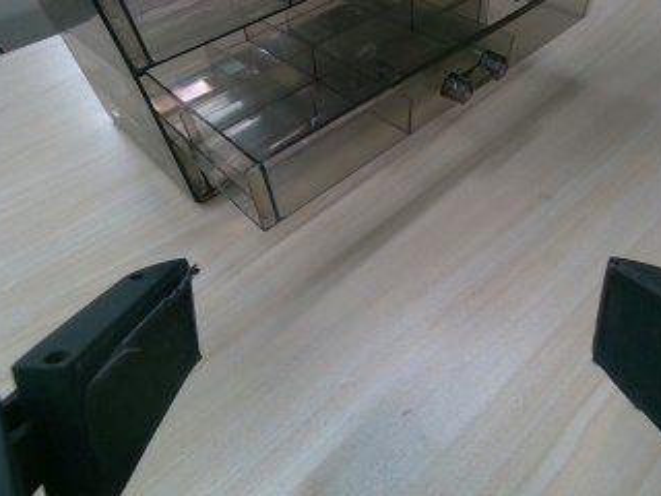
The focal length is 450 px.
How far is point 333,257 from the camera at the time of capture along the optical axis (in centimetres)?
20.0

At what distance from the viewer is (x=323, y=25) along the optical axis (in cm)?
22.6

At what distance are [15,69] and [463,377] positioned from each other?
412mm

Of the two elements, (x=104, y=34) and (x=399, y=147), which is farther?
(x=399, y=147)

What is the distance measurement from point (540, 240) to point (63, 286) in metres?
0.21

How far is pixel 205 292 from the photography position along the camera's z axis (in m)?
0.20

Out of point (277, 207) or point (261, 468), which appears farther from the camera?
point (277, 207)

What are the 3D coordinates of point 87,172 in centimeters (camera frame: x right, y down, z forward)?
(-14.0, -4.4, 26.5)

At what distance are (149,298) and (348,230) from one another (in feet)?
0.44

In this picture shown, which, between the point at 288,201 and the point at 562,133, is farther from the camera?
the point at 562,133

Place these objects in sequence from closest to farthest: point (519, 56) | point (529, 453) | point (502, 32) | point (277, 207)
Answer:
point (529, 453) < point (277, 207) < point (502, 32) < point (519, 56)

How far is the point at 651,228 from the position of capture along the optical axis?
0.605 ft

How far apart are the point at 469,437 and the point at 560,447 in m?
0.03

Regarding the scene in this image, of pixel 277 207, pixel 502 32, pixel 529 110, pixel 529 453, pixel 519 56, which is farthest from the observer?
pixel 529 110

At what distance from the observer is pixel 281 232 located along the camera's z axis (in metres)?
0.21

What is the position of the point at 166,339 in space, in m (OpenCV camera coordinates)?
(-0.030, 0.017, 0.084)

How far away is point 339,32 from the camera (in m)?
0.23

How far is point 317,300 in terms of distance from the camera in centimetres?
18.6

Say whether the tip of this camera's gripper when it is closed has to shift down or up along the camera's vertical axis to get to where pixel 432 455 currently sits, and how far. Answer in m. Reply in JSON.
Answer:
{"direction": "down", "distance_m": 0.058}

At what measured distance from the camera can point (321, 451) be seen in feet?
0.48

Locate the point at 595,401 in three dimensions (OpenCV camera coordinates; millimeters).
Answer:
(88, 51, 143)

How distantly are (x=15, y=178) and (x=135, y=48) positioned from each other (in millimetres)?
147

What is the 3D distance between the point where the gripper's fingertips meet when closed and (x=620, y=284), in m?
0.05

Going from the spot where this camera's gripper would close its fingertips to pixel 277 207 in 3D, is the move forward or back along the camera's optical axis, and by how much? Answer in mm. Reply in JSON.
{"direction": "forward", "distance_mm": 55}

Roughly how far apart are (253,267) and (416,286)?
0.07 m

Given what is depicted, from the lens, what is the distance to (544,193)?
0.680 ft

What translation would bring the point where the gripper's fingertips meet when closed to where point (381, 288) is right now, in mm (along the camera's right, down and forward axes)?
(6, 9, 72)
